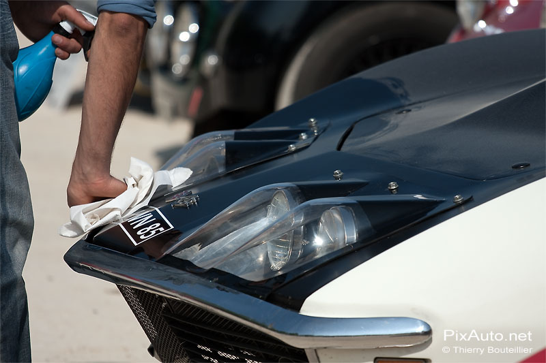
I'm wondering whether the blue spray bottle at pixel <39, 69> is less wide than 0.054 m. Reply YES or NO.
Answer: NO
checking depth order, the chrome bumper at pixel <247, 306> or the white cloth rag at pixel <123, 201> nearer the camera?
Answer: chrome bumper
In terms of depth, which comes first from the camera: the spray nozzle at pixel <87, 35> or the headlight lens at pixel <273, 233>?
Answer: headlight lens
